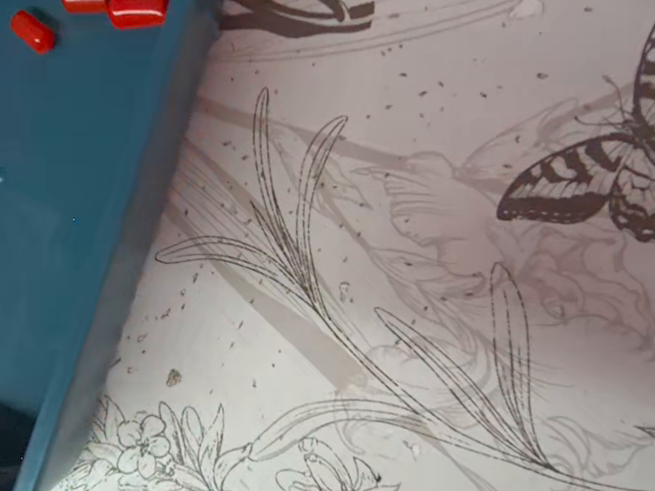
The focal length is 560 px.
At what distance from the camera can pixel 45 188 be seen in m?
0.203

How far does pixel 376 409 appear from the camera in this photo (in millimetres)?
199

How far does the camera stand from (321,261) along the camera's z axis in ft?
0.668

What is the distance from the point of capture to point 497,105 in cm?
20.7

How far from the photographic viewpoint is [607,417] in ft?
0.654

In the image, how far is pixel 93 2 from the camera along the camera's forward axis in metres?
0.202

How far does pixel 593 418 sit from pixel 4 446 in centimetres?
20.9

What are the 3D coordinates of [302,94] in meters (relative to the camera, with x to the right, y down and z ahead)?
(-0.011, -0.052, 0.208)

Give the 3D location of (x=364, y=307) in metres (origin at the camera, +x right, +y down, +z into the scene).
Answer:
(0.011, 0.020, 0.202)

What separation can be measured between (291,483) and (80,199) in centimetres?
12.6

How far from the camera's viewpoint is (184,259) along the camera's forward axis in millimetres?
204

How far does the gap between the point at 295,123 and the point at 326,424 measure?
0.333 ft

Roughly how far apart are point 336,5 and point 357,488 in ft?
0.529

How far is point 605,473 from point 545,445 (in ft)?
0.061

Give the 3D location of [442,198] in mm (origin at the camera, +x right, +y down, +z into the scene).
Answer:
(37, -15, 205)

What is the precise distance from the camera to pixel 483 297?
0.664ft

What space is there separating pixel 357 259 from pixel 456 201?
38 mm

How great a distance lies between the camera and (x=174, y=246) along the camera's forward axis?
0.204 meters
